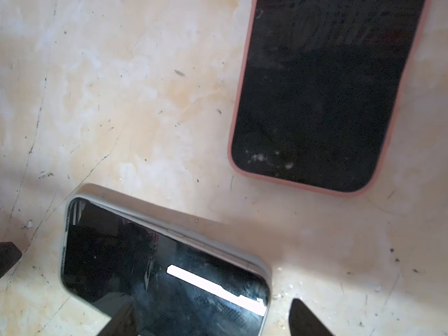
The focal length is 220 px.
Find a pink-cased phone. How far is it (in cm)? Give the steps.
Pixel: (317, 95)
Endpoints: (241, 74), (396, 100)
Size in the image = √((396 − 241)² + (100 − 74)²) = 157 px
Real size ≈ 7.0 cm
Depth = focal length × real size / size in the image = 220 × 7.0 / 157 = 9.8 cm
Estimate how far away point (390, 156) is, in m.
0.11
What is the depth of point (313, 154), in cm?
10.9
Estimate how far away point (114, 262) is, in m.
0.15
